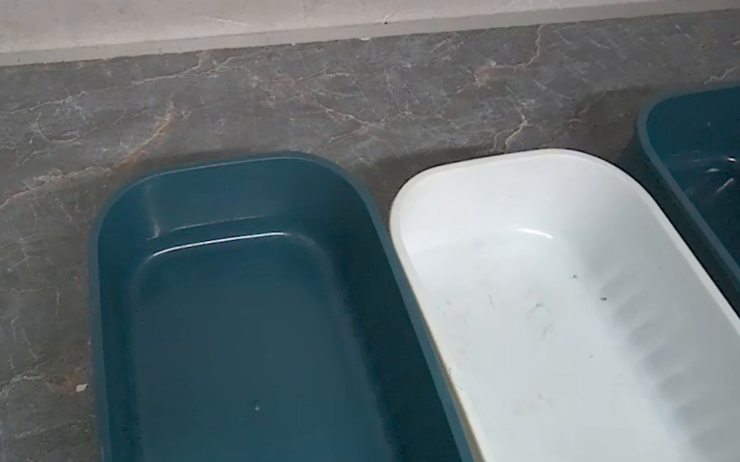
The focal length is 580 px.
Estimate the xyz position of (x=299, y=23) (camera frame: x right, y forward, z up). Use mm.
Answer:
(-69, 546, 177)

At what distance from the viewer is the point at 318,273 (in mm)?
385

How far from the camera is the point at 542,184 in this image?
0.41 meters

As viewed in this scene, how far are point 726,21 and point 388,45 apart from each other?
12.58 inches

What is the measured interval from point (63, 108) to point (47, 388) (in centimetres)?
21.7

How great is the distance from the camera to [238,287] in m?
0.36

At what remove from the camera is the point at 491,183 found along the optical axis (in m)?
0.40

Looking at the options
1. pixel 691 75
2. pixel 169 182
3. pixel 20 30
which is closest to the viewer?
pixel 169 182

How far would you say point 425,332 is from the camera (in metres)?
0.31

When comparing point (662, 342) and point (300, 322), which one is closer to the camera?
point (300, 322)

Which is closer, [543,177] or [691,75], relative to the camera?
[543,177]

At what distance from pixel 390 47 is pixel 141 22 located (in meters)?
0.22

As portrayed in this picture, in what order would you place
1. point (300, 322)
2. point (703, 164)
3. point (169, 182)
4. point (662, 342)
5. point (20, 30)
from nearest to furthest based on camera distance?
point (169, 182)
point (300, 322)
point (662, 342)
point (20, 30)
point (703, 164)

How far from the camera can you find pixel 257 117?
0.46 metres

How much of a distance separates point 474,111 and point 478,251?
133 mm

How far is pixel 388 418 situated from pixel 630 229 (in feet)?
0.60

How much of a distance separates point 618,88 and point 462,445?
378 mm

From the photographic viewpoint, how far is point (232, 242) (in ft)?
1.25

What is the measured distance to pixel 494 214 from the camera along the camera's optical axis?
0.42 metres

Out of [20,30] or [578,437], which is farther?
[20,30]

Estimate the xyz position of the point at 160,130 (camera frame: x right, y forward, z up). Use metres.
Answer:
(-0.160, 0.427, 0.073)

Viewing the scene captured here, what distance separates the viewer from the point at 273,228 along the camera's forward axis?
38.7 cm

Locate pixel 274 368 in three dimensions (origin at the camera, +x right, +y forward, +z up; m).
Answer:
(-0.058, 0.343, -0.076)
